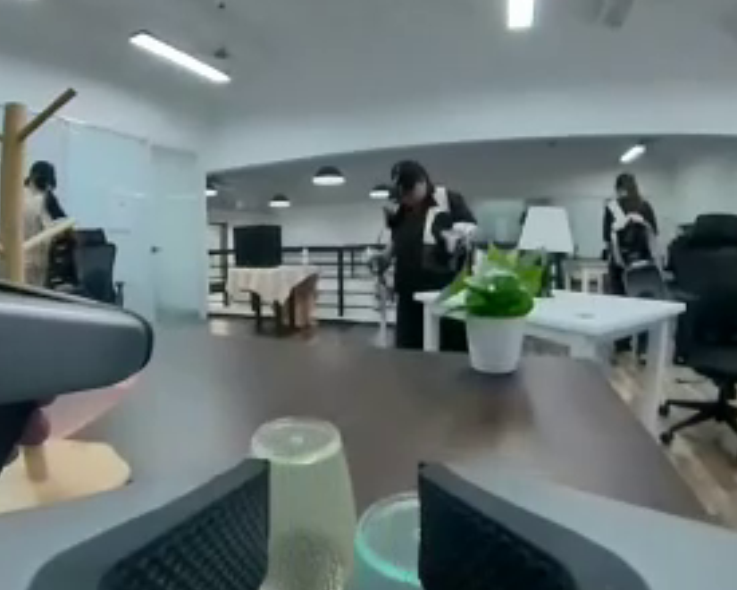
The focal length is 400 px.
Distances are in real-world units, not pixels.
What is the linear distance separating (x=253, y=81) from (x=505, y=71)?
3.18 m

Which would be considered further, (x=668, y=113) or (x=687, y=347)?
(x=668, y=113)

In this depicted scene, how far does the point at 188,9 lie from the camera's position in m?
3.35

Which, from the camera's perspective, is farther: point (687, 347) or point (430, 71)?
point (430, 71)

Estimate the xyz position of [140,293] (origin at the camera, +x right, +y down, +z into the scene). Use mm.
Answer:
(-2614, 15, 4259)

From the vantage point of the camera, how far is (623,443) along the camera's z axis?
409mm

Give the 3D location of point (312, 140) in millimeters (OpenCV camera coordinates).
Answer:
(-691, -1909, 4751)

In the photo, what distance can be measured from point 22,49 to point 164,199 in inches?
90.67

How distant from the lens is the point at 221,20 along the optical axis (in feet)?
12.28

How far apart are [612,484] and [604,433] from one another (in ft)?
0.37

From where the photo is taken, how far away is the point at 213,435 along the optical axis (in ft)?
1.50

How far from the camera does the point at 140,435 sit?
0.44 m

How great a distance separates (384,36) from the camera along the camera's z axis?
422.4 centimetres

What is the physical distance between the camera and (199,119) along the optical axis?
4.92 m

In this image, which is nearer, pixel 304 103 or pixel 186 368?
pixel 186 368

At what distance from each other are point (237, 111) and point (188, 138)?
2.451 ft

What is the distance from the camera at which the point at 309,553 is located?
0.22 metres

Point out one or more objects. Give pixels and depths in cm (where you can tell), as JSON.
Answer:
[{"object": "yellowish clear cup", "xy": [298, 516]}, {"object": "potted plant", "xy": [494, 301], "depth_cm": 63.7}]
